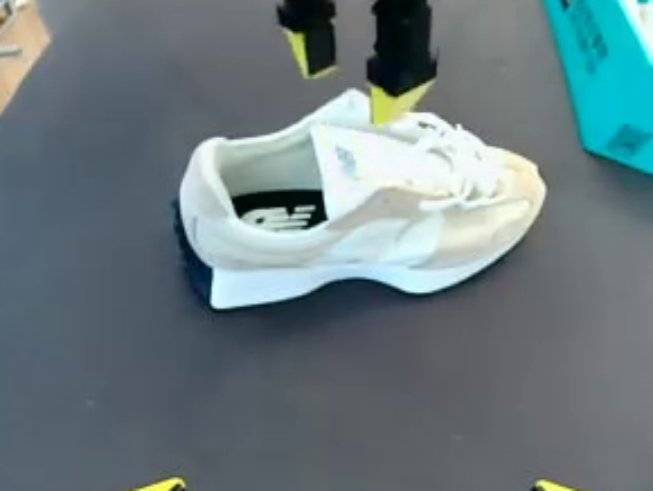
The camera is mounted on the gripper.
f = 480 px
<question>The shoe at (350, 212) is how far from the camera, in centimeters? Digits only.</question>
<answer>28.5</answer>
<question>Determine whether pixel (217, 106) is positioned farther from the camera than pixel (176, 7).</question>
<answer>nope</answer>
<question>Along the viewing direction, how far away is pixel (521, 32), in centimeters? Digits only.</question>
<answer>56.7</answer>
